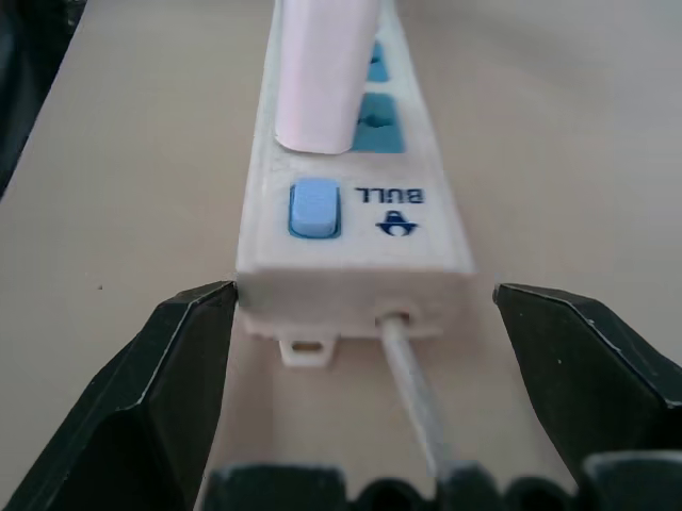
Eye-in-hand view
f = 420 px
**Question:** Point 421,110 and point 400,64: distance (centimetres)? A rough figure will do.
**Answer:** Point 421,110 and point 400,64 are 3 cm apart.

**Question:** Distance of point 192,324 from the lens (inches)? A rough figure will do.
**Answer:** The estimated depth of point 192,324 from the camera is 3 in.

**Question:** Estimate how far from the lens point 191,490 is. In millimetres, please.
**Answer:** Seen from the camera, point 191,490 lies at a depth of 69 mm.

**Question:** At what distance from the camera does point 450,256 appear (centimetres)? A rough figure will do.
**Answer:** Measured from the camera, point 450,256 is 10 cm away.

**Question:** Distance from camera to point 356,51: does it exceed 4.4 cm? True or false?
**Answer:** true

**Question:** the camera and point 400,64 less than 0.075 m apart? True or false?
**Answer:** false

